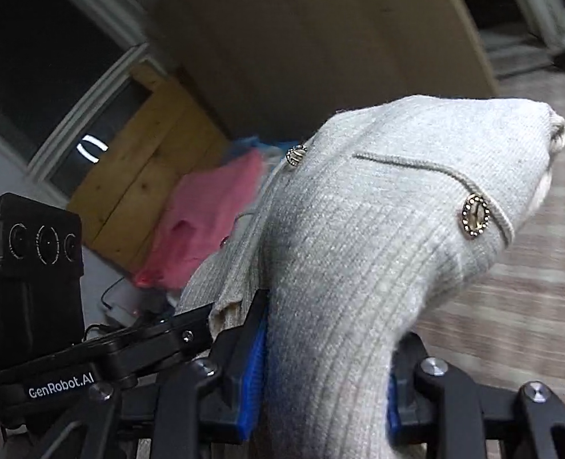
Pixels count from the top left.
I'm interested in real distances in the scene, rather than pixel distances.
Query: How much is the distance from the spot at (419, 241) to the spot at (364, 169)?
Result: They're about 2.9 cm apart.
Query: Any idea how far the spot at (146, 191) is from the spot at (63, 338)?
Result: That's roughly 57.2 cm.
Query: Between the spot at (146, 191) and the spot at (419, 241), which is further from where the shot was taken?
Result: The more distant is the spot at (146, 191).
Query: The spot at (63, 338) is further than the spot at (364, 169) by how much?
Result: The gap is 3.1 cm.
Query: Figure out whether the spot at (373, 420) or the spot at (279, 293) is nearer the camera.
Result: The spot at (373, 420), by the look of it.
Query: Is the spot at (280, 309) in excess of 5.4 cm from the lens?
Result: yes
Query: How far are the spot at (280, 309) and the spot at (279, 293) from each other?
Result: approx 0.5 cm
